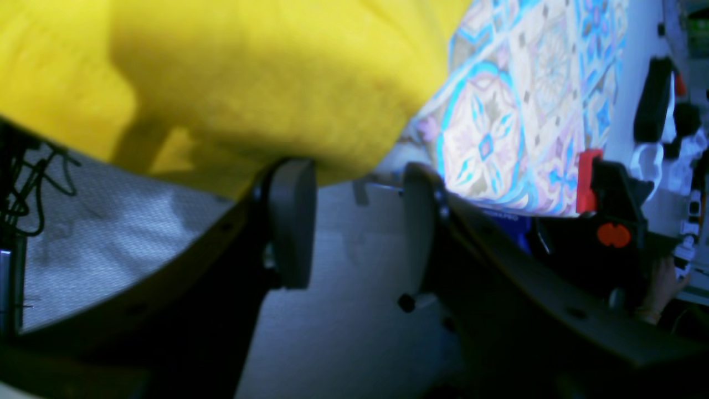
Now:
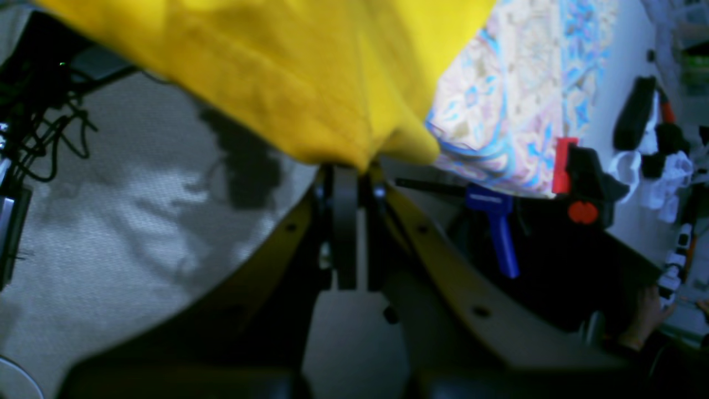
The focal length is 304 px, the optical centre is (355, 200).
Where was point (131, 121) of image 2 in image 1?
hidden
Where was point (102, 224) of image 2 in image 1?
[103, 259]
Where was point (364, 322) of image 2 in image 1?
[379, 315]
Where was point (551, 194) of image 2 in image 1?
[576, 214]
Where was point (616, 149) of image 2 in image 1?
[636, 142]
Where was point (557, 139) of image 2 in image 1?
[579, 155]
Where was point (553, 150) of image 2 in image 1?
[576, 168]
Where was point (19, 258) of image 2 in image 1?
[26, 306]
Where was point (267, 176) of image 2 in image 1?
hidden
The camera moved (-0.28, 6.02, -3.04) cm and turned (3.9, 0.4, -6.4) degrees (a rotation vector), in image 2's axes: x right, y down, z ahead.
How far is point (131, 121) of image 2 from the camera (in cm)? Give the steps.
Same point in image 1: hidden, so can't triangulate
Estimated depth ≈ 71.7 cm
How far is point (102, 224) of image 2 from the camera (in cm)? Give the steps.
Same point in image 1: (103, 259)
Lens distortion: small
Corrected for the turn = (103, 259) rotated by (-3.9, -0.4, 6.4) degrees = (90, 252)
Disparity in y = 252 − 224 = 28 px
Pixels from centre = 252 − 200 = 52 px
Depth = (focal length × move down − pixels from centre × move ahead) / disparity = (304 × 6.02 − 52 × (-3.04)) / 28 = (1830.08 − (-158.08)) / 28 = 1988.16 / 28 = 71.0 cm
